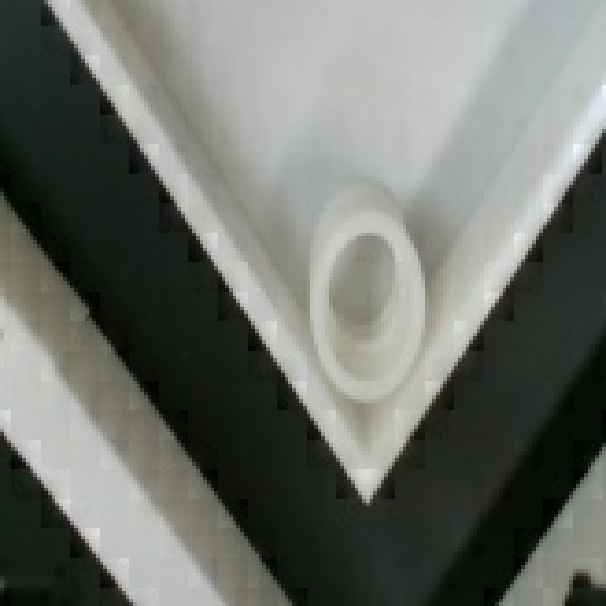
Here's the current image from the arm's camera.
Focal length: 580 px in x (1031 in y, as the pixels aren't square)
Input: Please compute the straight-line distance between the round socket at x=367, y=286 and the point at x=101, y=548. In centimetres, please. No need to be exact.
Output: Around 10 centimetres, point to point.
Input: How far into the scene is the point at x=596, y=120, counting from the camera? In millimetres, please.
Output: Close to 160 millimetres.
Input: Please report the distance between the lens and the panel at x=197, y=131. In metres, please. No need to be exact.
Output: I'd estimate 0.19 metres.
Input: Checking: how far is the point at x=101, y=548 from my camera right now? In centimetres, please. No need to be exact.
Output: 18 centimetres from the camera.
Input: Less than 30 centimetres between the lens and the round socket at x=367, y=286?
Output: Yes.
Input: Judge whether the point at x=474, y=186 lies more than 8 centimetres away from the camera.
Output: Yes.
